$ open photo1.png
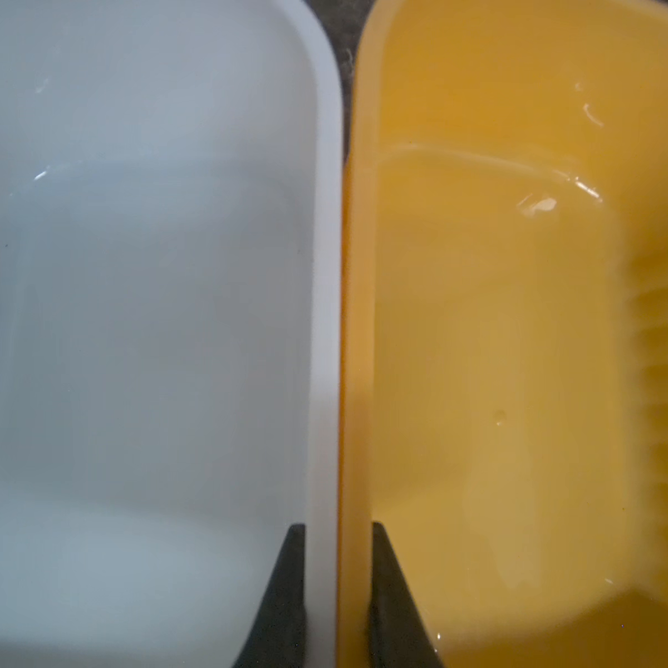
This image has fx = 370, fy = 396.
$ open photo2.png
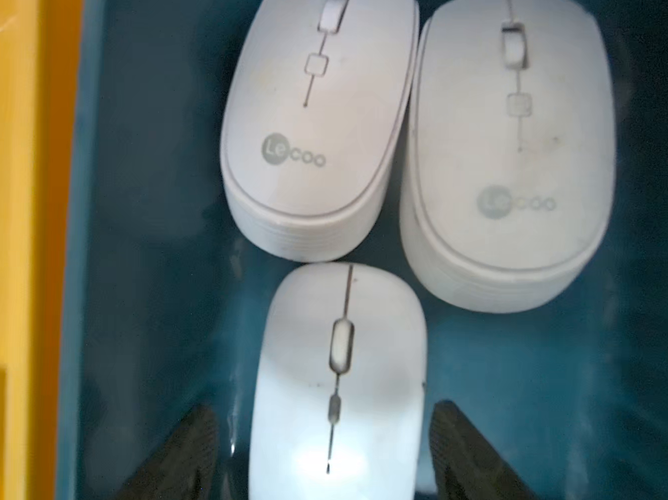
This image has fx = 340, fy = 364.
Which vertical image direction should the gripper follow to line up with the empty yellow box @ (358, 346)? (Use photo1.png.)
Up
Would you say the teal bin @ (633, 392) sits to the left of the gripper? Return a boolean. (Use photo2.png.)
False
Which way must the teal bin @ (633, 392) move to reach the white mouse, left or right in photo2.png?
Left
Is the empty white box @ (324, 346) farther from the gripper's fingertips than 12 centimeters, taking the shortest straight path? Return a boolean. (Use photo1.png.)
False
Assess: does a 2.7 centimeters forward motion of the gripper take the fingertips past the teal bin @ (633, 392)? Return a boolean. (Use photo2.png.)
True
